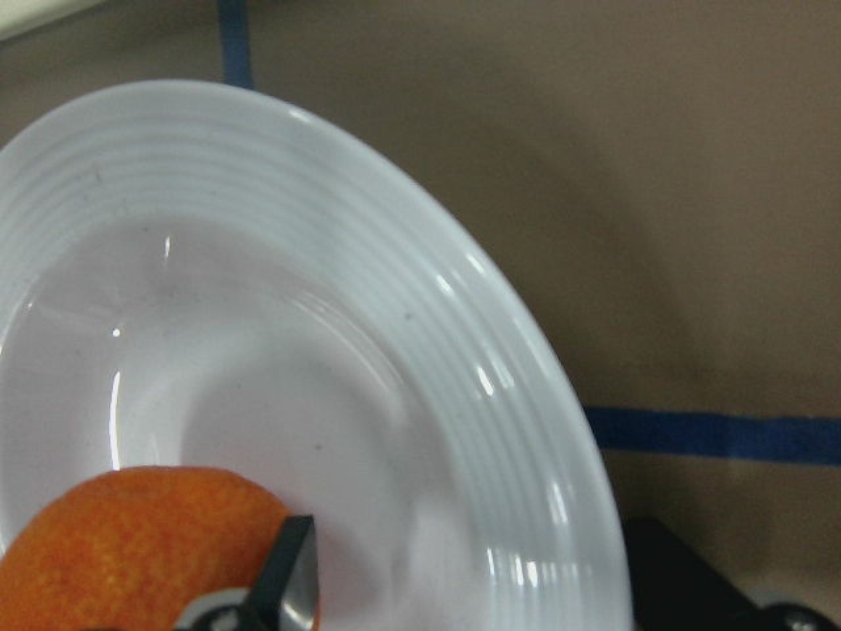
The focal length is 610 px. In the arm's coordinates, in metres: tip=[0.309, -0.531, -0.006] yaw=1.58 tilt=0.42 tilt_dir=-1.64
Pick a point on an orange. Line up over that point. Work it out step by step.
Orange: at (141, 539)
Spot straight below the gripper: (468, 537)
Offset right in the picture ≈ -0.052 m
Offset up in the picture ≈ 0.015 m
Picture right, in the arm's axes = (cos(yaw), sin(yaw)) = (cos(1.58), sin(1.58)) = (-0.009, 1.000)
Picture up, in the arm's axes = (-sin(yaw), cos(yaw)) = (-1.000, -0.009)
Move = offset right × picture right + offset up × picture up = -0.052 × (-0.009, 1.000) + 0.015 × (-1.000, -0.009) = (-0.015, -0.052) m
Target = tip + move = (0.309, -0.531) + (-0.015, -0.052) = (0.294, -0.583) m
Distance to move = √((-0.015)² + (-0.052)²) = 0.054 m
Lined up before moving (within 0.02 m)? 0.054 ≥ 0.02, so no
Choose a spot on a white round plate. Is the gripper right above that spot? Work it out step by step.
White round plate: at (234, 292)
Spot straight below the gripper: (468, 537)
Offset right in the picture ≈ -0.054 m
Offset up in the picture ≈ 0.066 m
Picture right, in the arm's axes = (cos(yaw), sin(yaw)) = (cos(1.58), sin(1.58)) = (-0.009, 1.000)
Picture up, in the arm's axes = (-sin(yaw), cos(yaw)) = (-1.000, -0.009)
Move = offset right × picture right + offset up × picture up = -0.054 × (-0.009, 1.000) + 0.066 × (-1.000, -0.009) = (-0.066, -0.055) m
Target = tip + move = (0.309, -0.531) + (-0.066, -0.055) = (0.243, -0.586) m
Distance to move = √((-0.066)² + (-0.055)²) = 0.086 m
Lined up (within 0.02 m)? 0.086 ≥ 0.02, so no
